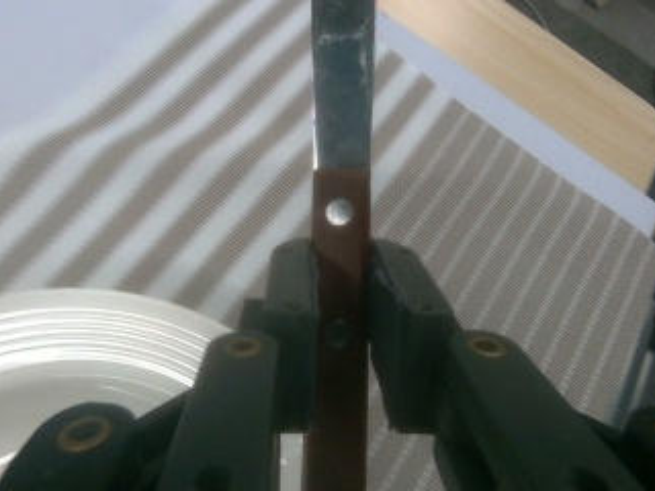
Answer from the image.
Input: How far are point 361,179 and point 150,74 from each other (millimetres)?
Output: 182
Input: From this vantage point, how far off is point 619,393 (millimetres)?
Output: 229
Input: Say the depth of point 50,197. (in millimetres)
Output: 191
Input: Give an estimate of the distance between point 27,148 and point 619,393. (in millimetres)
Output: 310
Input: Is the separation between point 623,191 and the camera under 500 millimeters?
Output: yes
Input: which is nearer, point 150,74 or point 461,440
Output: point 461,440
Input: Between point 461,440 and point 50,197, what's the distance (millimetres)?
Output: 197
